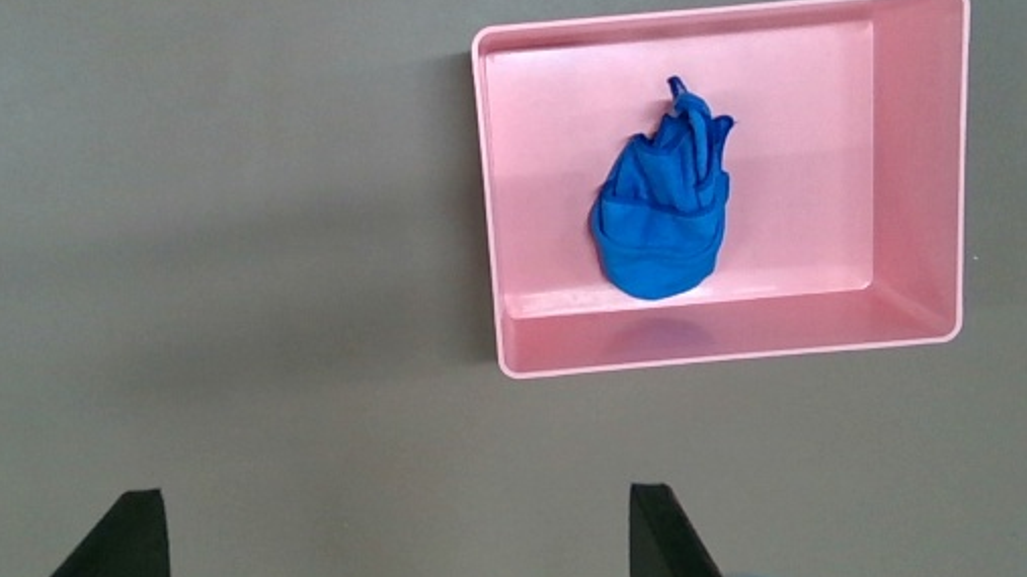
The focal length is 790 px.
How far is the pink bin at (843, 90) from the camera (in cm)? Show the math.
Actual span ≈ 33.1 cm
Opposite edges: (487, 203), (963, 162)
Span in the image = √((963 - 487)² + (203 - 162)²) = 478 px
Depth = focal length · actual span / span in the image = 790 · 33.1 / 478 = 54.7 cm
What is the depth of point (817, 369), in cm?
64.3
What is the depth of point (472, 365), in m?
0.65
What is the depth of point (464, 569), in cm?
68.3
